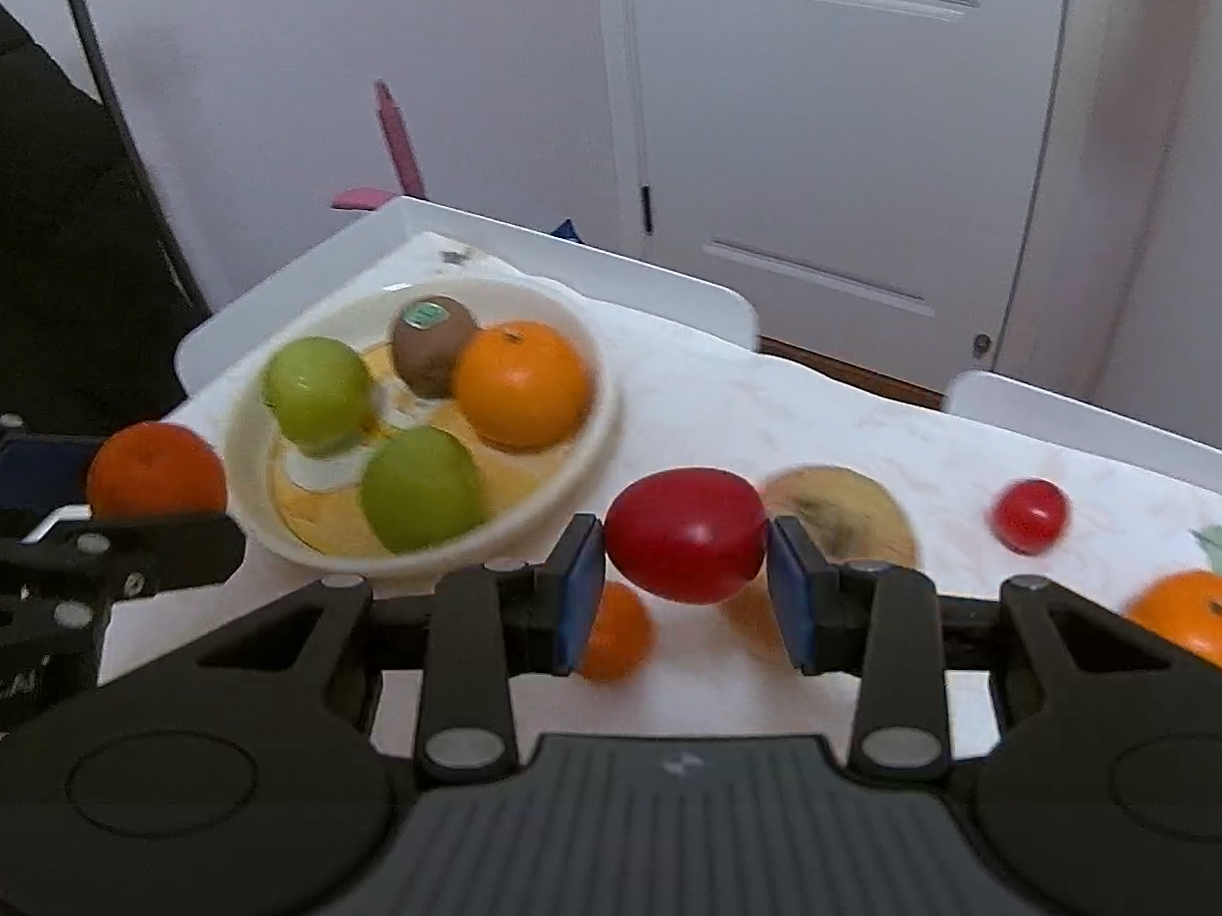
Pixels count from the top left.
Two claims: the green apple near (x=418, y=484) is to the left of the red fruit near (x=683, y=534), or the green apple is to the right of the red fruit near (x=683, y=534), from the camera's view. Which direction appears in the true claim: right or left?
left

Does the orange near (x=523, y=385) fail to be nearer the camera than the red fruit near (x=683, y=534)?
yes

Poking the red fruit near (x=683, y=534) so it drifts away from the green apple: right or left side, as the camera sees it?
left

